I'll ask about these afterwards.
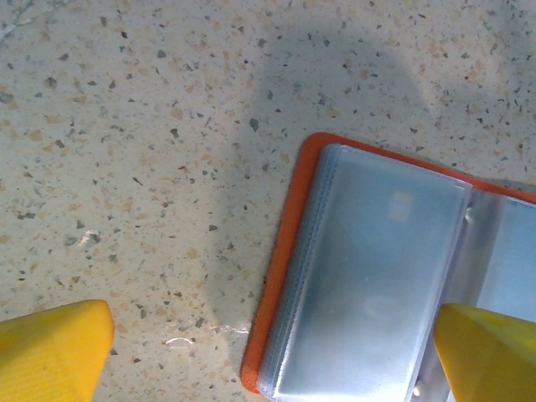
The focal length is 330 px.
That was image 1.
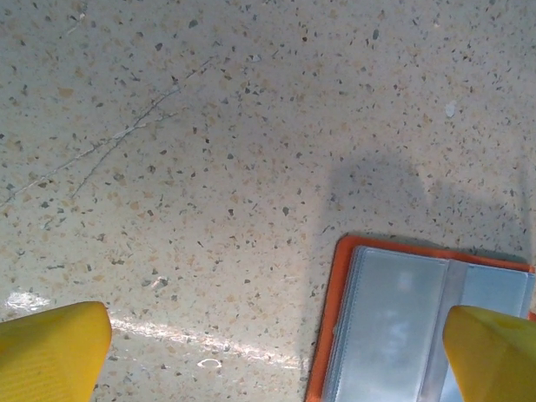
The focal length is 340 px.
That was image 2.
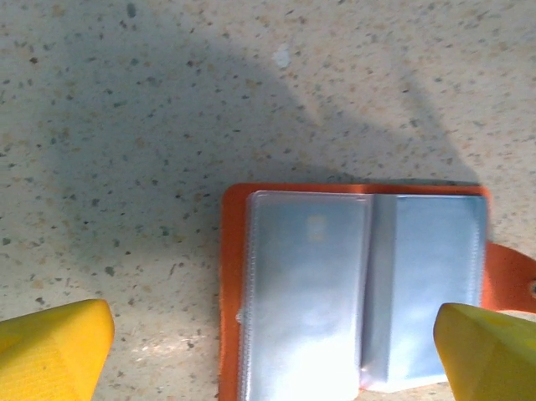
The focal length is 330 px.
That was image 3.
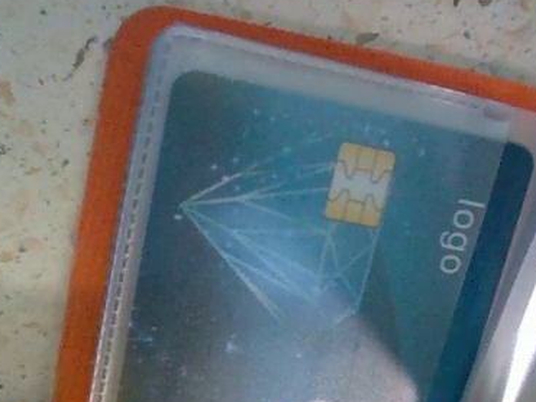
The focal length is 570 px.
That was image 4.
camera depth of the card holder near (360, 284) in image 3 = 5.7 inches
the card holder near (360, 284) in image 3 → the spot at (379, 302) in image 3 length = 0.6 inches
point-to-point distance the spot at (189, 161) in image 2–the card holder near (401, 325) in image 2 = 5.6 inches
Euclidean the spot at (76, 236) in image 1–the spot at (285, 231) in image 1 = 2.8 inches
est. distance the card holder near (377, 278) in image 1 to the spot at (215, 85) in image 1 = 3.5 inches
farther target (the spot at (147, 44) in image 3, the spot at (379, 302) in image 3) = the spot at (379, 302) in image 3
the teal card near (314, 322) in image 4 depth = 3.2 inches
